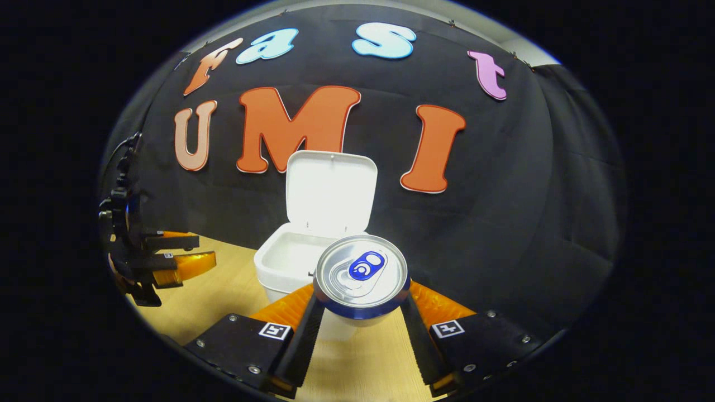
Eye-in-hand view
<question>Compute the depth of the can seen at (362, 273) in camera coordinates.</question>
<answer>106 millimetres.</answer>
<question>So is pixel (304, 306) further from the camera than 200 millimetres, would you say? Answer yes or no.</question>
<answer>No.</answer>
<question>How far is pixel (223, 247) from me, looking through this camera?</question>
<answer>592 millimetres.</answer>
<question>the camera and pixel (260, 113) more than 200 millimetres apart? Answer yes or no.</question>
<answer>Yes.</answer>
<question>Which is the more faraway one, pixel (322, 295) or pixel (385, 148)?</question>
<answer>Pixel (385, 148).</answer>
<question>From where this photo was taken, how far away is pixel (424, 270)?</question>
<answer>665 millimetres.</answer>
